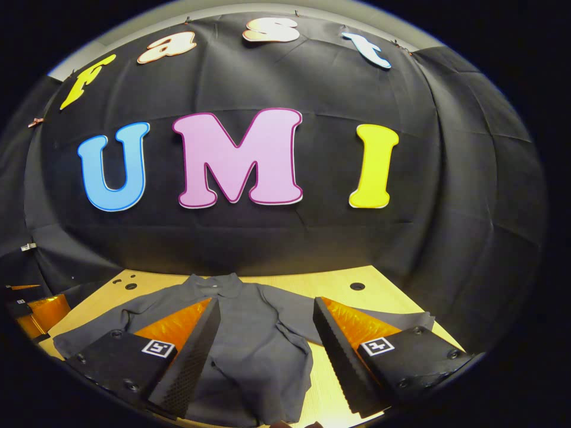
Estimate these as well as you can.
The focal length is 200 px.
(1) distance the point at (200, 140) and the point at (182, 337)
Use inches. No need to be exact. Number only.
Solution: 20
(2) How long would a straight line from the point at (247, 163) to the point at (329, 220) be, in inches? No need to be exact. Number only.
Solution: 12
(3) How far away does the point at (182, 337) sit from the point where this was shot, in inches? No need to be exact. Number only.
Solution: 3
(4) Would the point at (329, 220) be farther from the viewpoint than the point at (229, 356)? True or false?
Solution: True.
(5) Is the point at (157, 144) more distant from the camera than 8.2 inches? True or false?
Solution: True.
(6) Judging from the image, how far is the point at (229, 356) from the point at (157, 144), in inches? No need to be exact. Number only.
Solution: 25
